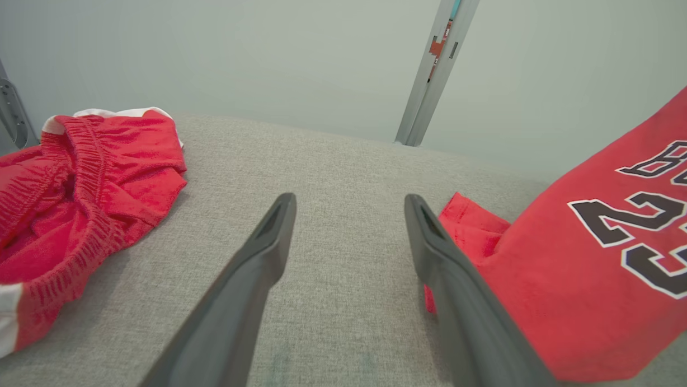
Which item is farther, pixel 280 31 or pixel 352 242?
pixel 280 31

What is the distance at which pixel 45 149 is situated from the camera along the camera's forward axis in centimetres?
20.2

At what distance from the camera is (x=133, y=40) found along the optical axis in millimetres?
556

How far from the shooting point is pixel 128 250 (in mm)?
181

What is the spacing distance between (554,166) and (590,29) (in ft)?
1.17

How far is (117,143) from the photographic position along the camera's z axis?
0.22m

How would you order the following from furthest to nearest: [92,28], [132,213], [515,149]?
[515,149]
[92,28]
[132,213]

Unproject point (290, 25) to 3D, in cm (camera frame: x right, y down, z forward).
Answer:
(-11.0, -35.0, 55.5)

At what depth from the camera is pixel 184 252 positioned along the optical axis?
18.7 cm

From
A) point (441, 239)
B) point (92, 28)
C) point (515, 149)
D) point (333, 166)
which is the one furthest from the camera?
point (515, 149)

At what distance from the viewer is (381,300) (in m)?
0.19

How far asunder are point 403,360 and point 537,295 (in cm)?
9.6

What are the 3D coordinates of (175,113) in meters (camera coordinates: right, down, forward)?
(-0.232, -0.110, 0.370)

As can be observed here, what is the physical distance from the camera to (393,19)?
1.823 feet

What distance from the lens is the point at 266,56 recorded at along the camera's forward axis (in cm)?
58.9

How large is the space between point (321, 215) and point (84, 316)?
0.17 meters

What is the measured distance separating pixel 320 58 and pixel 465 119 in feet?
1.28

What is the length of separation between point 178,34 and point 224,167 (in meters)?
0.48

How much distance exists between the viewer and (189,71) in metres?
0.60

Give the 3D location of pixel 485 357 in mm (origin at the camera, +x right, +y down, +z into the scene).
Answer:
(29, 34, 56)

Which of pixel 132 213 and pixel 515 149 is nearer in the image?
pixel 132 213

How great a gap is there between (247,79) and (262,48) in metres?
0.08

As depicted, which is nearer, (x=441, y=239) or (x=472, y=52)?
(x=441, y=239)
